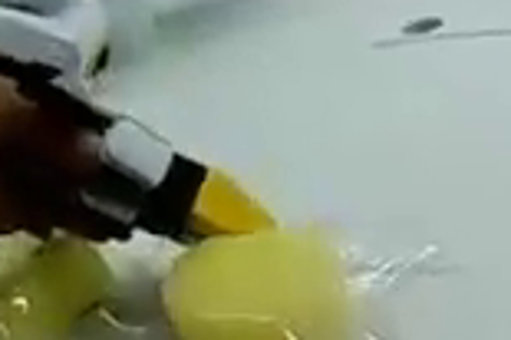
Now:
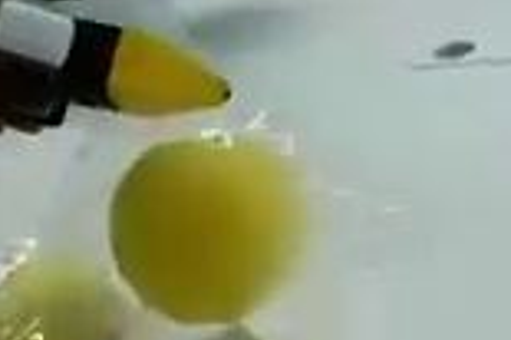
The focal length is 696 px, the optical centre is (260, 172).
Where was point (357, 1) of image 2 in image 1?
out of view
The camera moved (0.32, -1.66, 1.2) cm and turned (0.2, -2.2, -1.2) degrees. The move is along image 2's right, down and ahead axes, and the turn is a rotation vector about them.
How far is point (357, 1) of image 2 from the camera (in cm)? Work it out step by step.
Match in image 1: out of view, so can't triangulate
Estimated depth ≈ 87.5 cm
